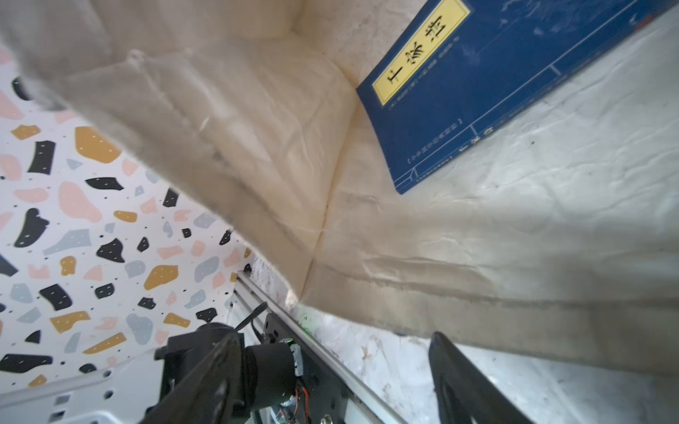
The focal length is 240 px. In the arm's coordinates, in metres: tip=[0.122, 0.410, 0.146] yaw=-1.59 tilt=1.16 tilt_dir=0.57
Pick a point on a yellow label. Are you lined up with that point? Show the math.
Yellow label: at (444, 19)
Going straight down, the gripper lands at: (477, 336)
Offset right in the picture ≈ 0.046 m, ignoring height (the point only appears left of the landing spot because of the viewpoint)
Offset up in the picture ≈ 0.199 m
Picture right, in the arm's axes = (cos(yaw), sin(yaw)) = (cos(-1.59), sin(-1.59)) = (-0.019, -1.000)
Picture up, in the arm's axes = (-sin(yaw), cos(yaw)) = (1.000, -0.019)
Move = offset right · picture right + offset up · picture up = 0.046 · (-0.019, -1.000) + 0.199 · (1.000, -0.019) = (0.198, -0.050) m
Target = tip + move = (0.122, 0.410) + (0.198, -0.050) = (0.320, 0.360) m
Length of the move = √(0.198² + (-0.050)²) = 0.204 m
Lined up (within 0.02 m)? 0.204 ≥ 0.02, so no
